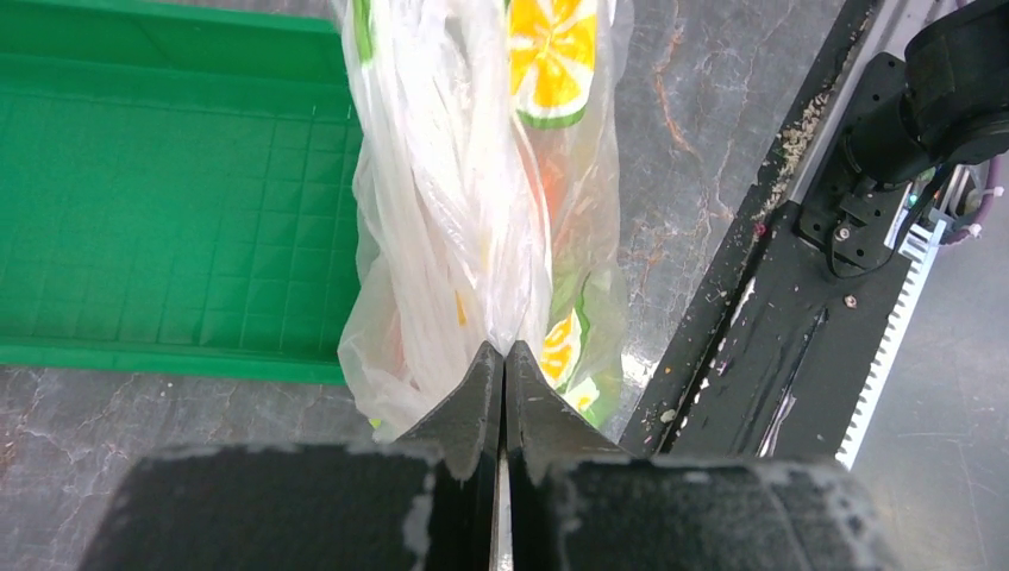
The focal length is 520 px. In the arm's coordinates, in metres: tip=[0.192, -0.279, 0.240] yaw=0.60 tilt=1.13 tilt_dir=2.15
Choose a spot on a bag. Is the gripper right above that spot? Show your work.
Bag: pixel (484, 177)
Going straight down, the gripper lands at: (490, 391)
Offset right in the picture ≈ -0.006 m
Offset up in the picture ≈ 0.042 m
Picture right, in the arm's axes = (cos(yaw), sin(yaw)) = (cos(0.60), sin(0.60)) = (0.825, 0.565)
Picture up, in the arm's axes = (-sin(yaw), cos(yaw)) = (-0.565, 0.825)
Move = offset right × picture right + offset up × picture up = -0.006 × (0.825, 0.565) + 0.042 × (-0.565, 0.825) = (-0.029, 0.031) m
New position = tip + move = (0.192, -0.279) + (-0.029, 0.031) = (0.163, -0.248) m
Distance to move = √((-0.029)² + 0.031²) = 0.042 m
Lined up (within 0.02 m)? 0.042 ≥ 0.02, so no
